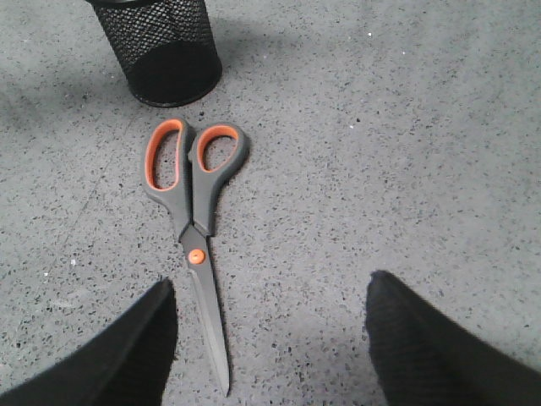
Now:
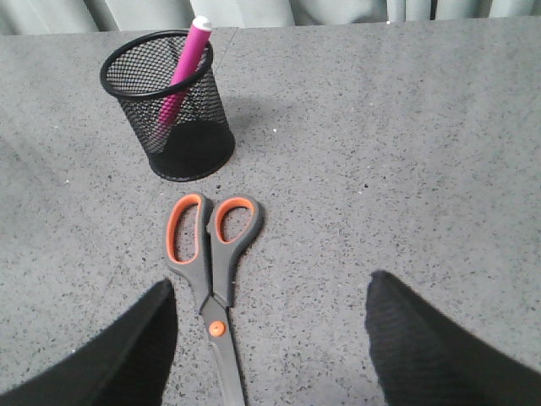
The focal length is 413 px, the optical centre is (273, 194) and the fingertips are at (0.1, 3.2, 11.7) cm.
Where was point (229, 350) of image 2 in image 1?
[208, 278]
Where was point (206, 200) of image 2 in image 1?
[188, 126]
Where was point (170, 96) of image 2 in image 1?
[151, 6]
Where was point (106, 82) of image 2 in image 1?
out of view
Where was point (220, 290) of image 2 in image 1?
[201, 219]
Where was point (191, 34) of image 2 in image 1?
out of view
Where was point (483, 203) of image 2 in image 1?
[476, 142]
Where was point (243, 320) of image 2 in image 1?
[224, 249]
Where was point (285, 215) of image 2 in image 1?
[271, 146]
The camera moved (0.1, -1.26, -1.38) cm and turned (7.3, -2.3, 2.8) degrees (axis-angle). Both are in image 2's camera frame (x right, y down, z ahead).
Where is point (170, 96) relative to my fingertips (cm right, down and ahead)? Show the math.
Match in image 1: (151, 6)
Lens distortion: small
With the camera's turn undone = (151, 6) rotated by (-7.3, 2.3, -2.8) degrees = (167, 73)
Shift in y = 73 − 96 = -23 px
Pixels from centre = 73 − 194 = -121 px
Depth = (focal length × move down − pixels from centre × move ahead) / shift = (413 × (-1.26) − (-121) × (-1.38)) / (-23) = (-520.38 − 166.98) / (-23) = -687.36 / (-23) = 29.9 cm
Right of the camera = (x − centre x) × depth / focal length = (170 − 273) × 29.9 / 413 = -7.5 cm
Down from the camera = (y − centre y) × depth / focal length = (96 − 194) × 29.9 / 413 = -7.1 cm
From the fingertips = (right, down, depth) − fingertips = (-7.5, -7.1, 29.9) − (0.1, 3.2, 11.7) = (-7.6, -10.3, 18.2) cm
Between the fingers? no
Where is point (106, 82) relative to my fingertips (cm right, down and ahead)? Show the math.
Match in image 1: out of view, so can't triangulate
Depth by eye ≈ 31.7 cm
Right of the camera ≈ -12.7 cm
Down from the camera ≈ -8.5 cm
From the fingertips = (right, down, depth) − fingertips = (-12.7, -8.5, 31.7) − (0.1, 3.2, 11.7) = (-12.8, -11.7, 20.0) cm
Between the fingers? no
